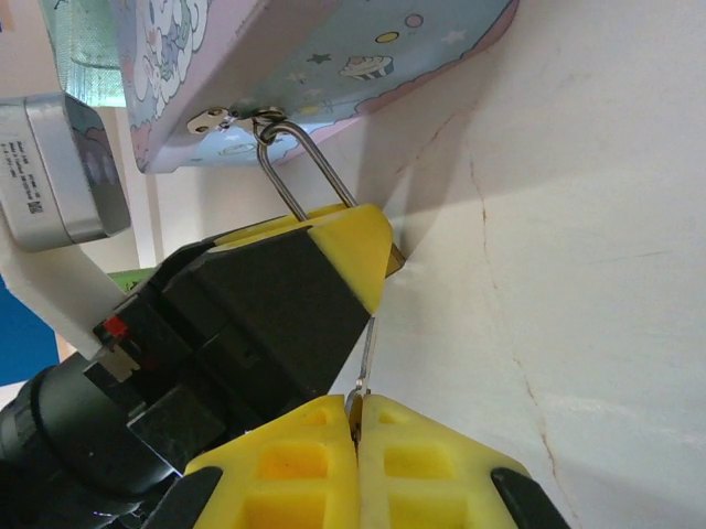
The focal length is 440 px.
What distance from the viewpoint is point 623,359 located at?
11.2 cm

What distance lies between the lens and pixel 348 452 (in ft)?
0.22

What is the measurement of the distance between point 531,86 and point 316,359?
102 mm

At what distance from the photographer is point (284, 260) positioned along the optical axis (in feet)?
0.44

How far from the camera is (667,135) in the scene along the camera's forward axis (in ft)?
0.32

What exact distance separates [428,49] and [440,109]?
26mm

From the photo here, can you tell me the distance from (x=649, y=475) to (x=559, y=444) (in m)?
0.02

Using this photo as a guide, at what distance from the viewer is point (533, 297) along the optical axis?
5.13 inches

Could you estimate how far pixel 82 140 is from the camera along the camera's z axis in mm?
130

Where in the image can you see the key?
(365, 355)

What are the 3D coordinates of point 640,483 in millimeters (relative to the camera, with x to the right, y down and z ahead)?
(76, 58, 113)

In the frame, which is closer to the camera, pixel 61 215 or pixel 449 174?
pixel 61 215

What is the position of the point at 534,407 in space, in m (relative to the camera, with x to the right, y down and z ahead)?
(0.058, 0.045, 0.135)

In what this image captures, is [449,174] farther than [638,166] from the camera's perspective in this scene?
Yes

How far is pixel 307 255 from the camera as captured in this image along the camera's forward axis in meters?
0.14

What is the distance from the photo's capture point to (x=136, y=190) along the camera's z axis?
626mm

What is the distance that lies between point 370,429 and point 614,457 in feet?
0.28

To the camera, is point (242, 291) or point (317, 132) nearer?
point (242, 291)
